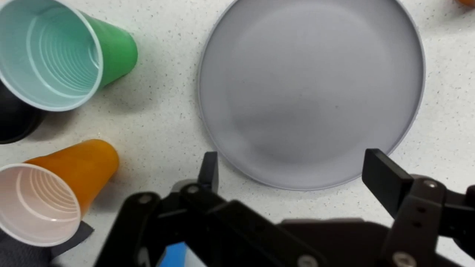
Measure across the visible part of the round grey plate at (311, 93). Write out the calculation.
Real size ≈ 26.8 cm
Edge pixels: (197, 95), (422, 95)
Size in pixels = 422 - 197 = 225 px
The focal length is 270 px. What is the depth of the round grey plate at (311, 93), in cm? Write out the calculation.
Distance = focal length × real size / size in pixels = 270 × 26.8 / 225 = 32.2 cm
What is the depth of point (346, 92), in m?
0.33
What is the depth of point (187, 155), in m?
0.37
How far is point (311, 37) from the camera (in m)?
0.32
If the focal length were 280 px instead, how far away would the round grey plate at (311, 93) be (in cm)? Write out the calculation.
Distance = focal length × real size / size in pixels = 280 × 26.8 / 225 = 33.4 cm
